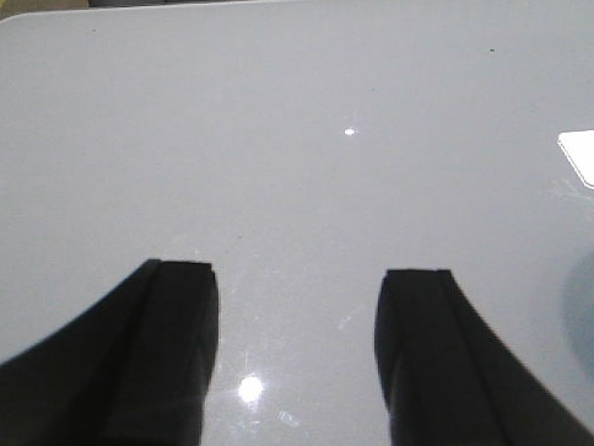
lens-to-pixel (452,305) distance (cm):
10
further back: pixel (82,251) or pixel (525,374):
pixel (82,251)
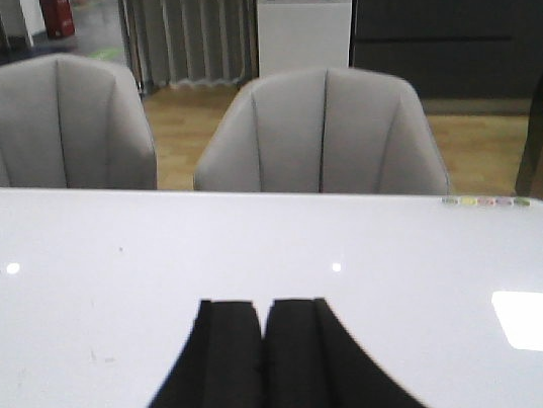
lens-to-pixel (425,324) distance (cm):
59
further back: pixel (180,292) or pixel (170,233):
pixel (170,233)
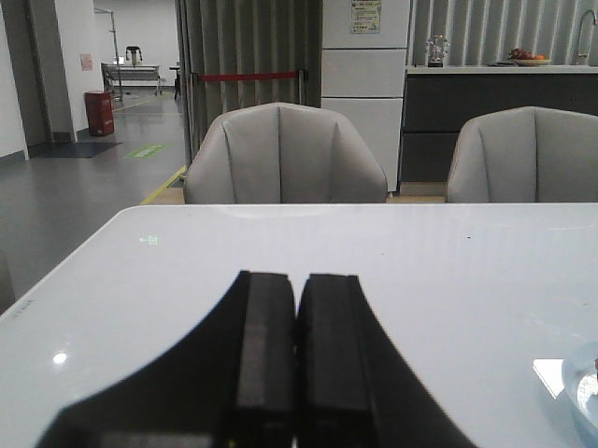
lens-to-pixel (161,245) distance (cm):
73
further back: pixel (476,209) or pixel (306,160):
pixel (306,160)
